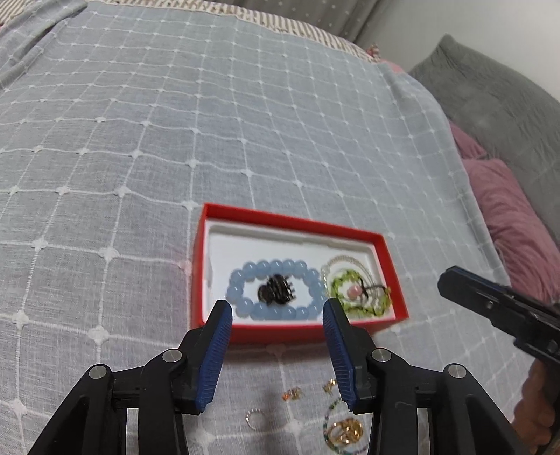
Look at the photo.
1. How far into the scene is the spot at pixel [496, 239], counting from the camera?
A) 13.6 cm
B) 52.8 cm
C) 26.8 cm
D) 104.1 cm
B
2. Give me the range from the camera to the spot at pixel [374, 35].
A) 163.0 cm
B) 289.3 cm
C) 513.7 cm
A
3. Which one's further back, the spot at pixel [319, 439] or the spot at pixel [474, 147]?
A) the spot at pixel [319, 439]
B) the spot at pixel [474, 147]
B
